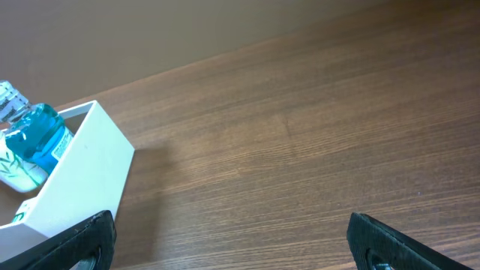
How far must you still advance to be level with the bottle seen at (39, 136)? Give it in metres. 0.17 metres
Estimate how far the bottle seen at (39, 136) sits to the left or right of the gripper tips. Give it in metres. 0.22 metres to the left
